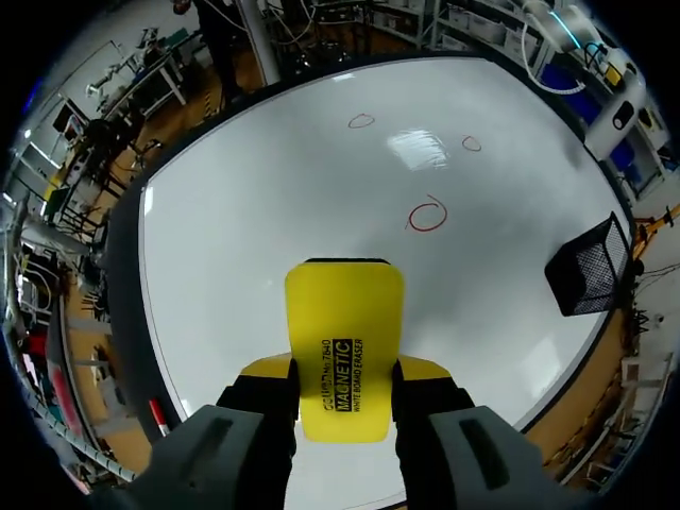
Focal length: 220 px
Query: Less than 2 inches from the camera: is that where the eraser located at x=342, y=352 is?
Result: No.
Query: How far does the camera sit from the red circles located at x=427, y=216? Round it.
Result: Approximately 8 inches.
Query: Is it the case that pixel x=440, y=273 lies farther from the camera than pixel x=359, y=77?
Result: No.
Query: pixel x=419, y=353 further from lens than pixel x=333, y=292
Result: Yes.
